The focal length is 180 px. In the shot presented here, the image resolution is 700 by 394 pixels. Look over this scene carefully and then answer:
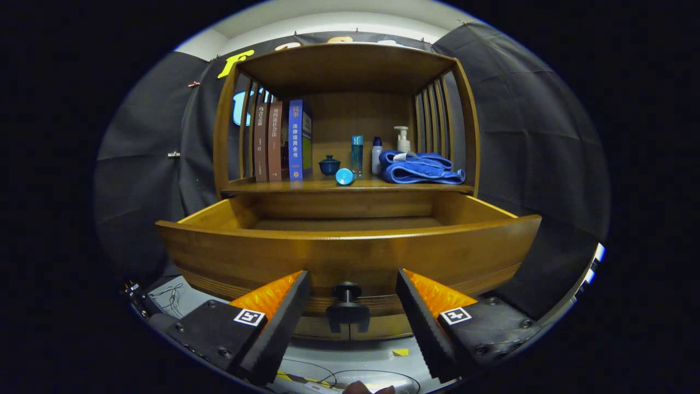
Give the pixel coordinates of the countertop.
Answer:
(257, 186)

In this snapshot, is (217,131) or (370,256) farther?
(217,131)

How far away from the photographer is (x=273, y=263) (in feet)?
0.51

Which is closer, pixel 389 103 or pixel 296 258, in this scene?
pixel 296 258

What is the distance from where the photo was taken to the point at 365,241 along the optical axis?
15.0 cm

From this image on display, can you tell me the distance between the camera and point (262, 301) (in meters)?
0.09

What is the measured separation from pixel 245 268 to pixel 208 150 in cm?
120.1

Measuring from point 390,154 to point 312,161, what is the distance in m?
0.34

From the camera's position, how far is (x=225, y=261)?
156 millimetres

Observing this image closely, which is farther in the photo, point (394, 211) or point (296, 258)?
point (394, 211)

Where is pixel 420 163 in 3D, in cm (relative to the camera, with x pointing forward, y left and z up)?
(38.2, -15.3, 10.6)

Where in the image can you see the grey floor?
(350, 361)

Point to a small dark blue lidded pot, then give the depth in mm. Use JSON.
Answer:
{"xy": [329, 164], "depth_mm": 544}

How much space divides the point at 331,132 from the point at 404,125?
0.29 metres

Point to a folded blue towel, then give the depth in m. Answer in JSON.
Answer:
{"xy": [418, 168], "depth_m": 0.373}

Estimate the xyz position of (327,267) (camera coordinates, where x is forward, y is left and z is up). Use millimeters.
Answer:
(156, 24, -68)

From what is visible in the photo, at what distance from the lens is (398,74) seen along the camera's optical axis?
14.87 inches

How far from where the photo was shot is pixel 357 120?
0.61 meters

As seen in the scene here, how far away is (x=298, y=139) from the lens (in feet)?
1.57

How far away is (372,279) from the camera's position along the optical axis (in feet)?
0.53

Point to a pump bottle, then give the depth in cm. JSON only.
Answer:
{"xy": [403, 138], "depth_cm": 54.8}

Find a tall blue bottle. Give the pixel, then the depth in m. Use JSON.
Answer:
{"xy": [357, 155], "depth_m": 0.565}

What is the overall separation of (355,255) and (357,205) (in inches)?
11.19
